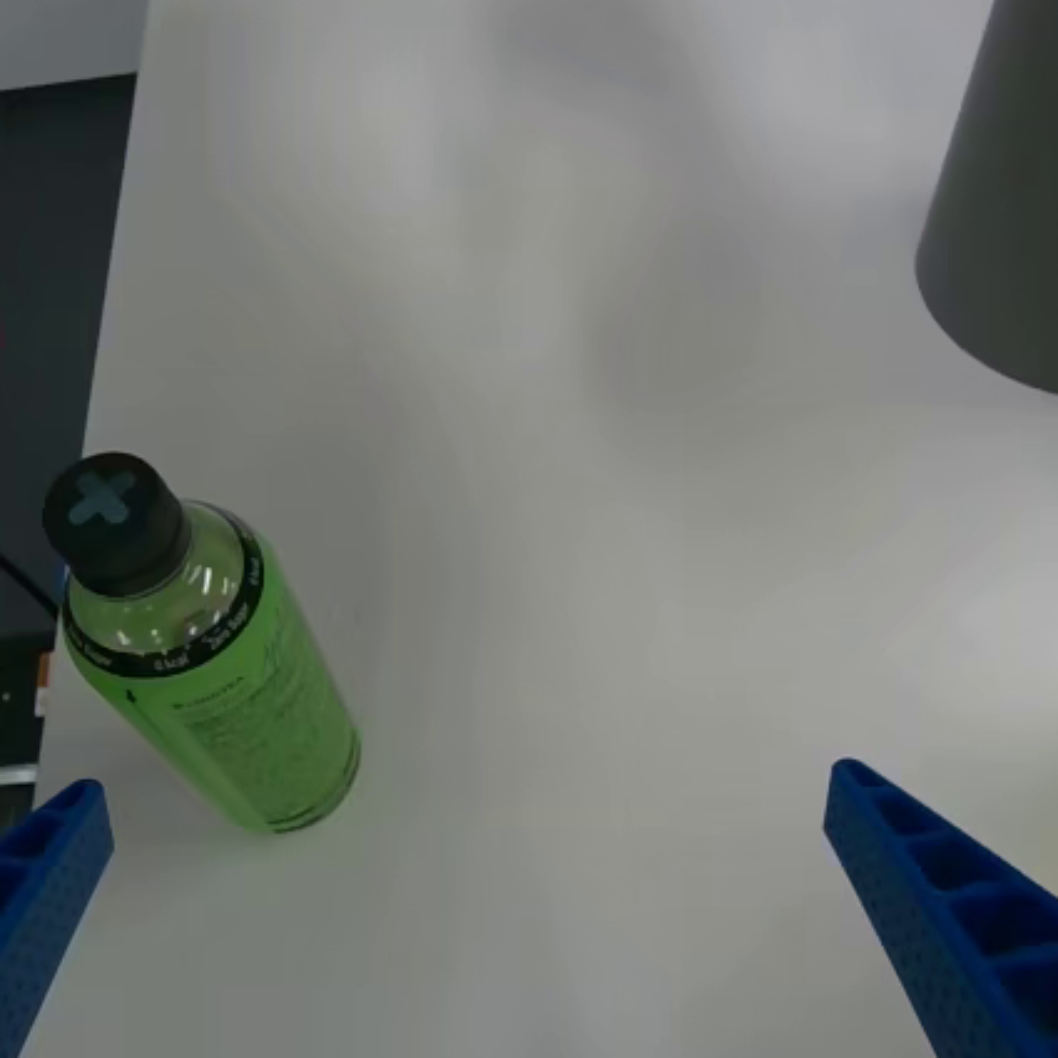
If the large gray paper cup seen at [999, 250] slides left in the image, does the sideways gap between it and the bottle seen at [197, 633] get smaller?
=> yes
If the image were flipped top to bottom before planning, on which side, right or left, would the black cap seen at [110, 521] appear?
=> left
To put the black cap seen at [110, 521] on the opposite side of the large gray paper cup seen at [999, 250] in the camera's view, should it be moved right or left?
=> right
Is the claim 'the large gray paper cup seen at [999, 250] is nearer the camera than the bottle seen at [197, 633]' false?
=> yes
